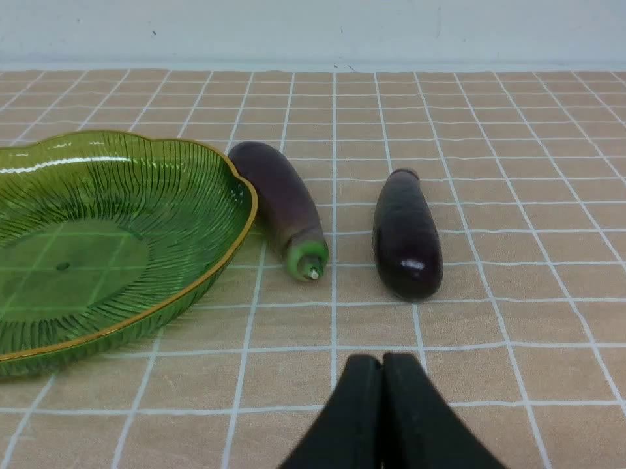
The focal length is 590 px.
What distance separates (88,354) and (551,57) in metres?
0.63

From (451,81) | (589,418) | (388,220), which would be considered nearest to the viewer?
(589,418)

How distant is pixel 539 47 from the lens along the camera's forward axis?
695mm

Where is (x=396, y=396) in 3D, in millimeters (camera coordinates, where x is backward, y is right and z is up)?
(-95, 13, -26)

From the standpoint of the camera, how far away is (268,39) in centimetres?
70.5

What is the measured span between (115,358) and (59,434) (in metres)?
0.05

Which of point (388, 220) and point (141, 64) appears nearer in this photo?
point (388, 220)

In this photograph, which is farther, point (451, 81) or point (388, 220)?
point (451, 81)

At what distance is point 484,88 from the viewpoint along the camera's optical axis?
64.1 centimetres

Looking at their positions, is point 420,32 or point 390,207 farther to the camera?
point 420,32

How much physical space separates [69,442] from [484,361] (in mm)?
200

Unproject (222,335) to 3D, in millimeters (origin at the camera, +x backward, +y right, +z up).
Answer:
(-314, -47, -53)

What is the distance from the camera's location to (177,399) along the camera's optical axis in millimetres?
281

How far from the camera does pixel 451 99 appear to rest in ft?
2.02

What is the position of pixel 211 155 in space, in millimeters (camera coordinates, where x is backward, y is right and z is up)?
(-418, -70, 55)

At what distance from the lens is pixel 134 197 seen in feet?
1.40

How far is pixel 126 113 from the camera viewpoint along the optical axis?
0.59m

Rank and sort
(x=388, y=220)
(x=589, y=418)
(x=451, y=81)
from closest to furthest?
1. (x=589, y=418)
2. (x=388, y=220)
3. (x=451, y=81)

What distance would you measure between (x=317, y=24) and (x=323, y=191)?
31.5 centimetres

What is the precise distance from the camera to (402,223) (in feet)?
1.17

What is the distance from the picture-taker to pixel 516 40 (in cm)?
69.1

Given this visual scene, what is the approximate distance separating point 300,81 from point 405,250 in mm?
379

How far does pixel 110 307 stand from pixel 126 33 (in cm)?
47.5
